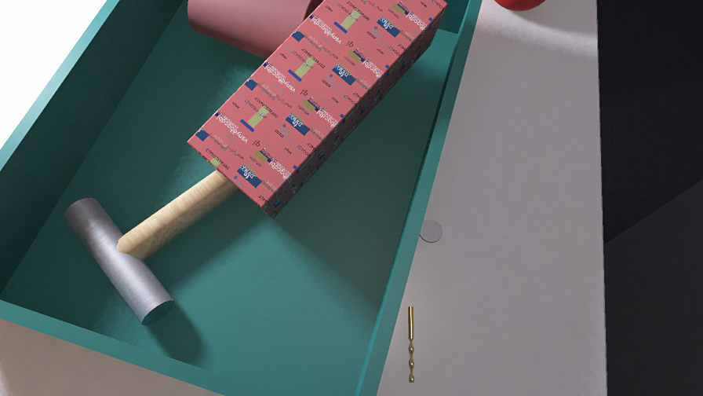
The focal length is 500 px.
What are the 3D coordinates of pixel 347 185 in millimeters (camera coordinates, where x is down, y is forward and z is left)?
(-11, 434, 3)

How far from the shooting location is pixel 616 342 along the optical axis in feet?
3.339

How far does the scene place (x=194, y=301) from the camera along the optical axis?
15.18 inches

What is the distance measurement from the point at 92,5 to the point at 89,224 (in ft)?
0.852

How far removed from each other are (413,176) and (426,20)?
132 millimetres

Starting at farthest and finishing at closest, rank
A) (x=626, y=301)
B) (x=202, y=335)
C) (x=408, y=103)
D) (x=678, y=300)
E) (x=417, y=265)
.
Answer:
(x=626, y=301) → (x=678, y=300) → (x=408, y=103) → (x=417, y=265) → (x=202, y=335)

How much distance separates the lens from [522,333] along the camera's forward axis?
0.390 metres

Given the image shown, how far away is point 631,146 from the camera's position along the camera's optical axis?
1.417 meters

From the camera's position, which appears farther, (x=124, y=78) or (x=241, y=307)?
(x=124, y=78)

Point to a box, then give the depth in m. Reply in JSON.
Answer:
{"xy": [314, 93], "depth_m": 0.362}

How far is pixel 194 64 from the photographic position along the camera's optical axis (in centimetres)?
48.0

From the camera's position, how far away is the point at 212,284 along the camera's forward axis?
39.2cm

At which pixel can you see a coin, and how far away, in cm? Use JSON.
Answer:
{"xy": [431, 231], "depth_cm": 42.0}

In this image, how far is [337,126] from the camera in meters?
0.363

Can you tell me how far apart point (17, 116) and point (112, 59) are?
10.9 cm

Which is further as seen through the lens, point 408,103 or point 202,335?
point 408,103

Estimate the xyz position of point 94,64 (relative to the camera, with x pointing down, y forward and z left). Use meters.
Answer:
(-0.110, 0.408, 0.211)

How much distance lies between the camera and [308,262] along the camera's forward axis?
403 mm

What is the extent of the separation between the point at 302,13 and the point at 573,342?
1.131 ft
